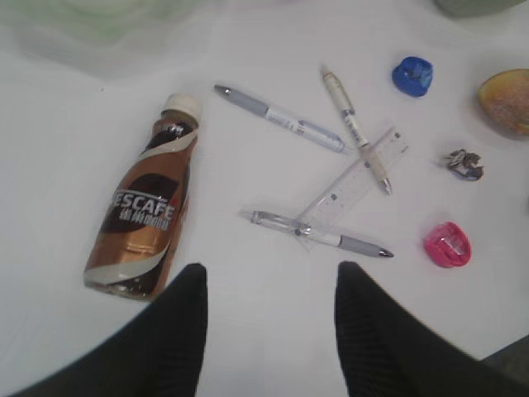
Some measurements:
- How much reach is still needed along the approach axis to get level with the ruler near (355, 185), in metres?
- Around 0.263 m forward.
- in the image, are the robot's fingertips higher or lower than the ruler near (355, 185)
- In the image, the robot's fingertips appear lower than the ruler near (355, 185).
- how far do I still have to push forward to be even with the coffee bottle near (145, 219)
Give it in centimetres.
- Around 16.1 cm to go.
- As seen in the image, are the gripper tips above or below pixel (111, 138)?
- The gripper tips appear below pixel (111, 138) in the image.
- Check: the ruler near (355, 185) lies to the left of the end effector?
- no
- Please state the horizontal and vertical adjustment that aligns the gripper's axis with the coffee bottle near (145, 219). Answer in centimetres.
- Move 8.9 cm left and 5.5 cm down.
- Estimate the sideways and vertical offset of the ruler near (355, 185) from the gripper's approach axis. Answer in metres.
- It's 0.082 m right and 0.068 m down.
